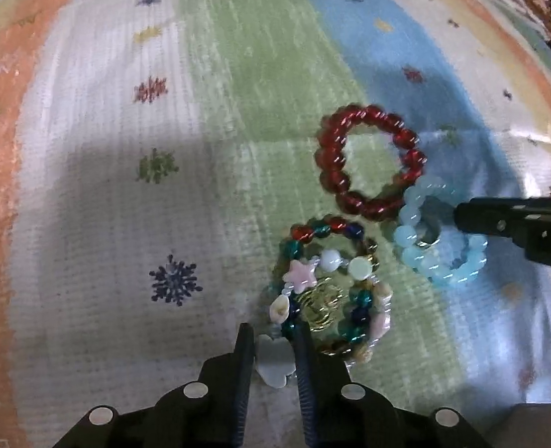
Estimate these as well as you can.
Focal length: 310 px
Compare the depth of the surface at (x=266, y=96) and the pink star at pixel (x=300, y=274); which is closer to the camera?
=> the pink star at pixel (x=300, y=274)
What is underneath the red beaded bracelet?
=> A patterned cloth
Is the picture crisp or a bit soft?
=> A bit soft
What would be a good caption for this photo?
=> Several beaded bracelets lie on a cloth with coloured bands while a gripper reaches toward them.
